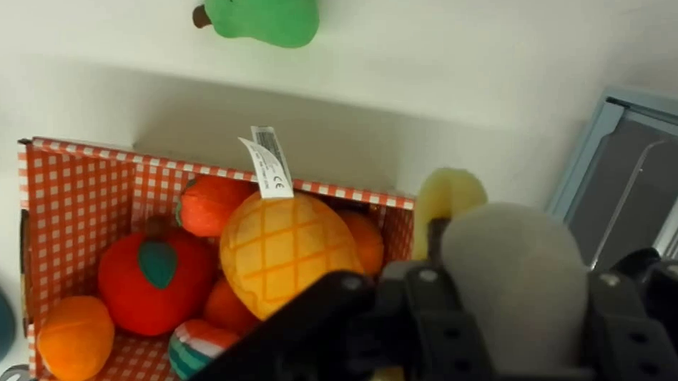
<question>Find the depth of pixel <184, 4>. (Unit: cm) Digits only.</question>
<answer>40.2</answer>
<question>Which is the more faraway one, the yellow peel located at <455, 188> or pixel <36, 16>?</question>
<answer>pixel <36, 16></answer>
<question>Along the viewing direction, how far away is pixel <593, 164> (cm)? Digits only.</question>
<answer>34.6</answer>
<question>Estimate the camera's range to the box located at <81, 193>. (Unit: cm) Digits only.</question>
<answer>38.9</answer>
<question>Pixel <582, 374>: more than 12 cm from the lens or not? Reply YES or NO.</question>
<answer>NO</answer>
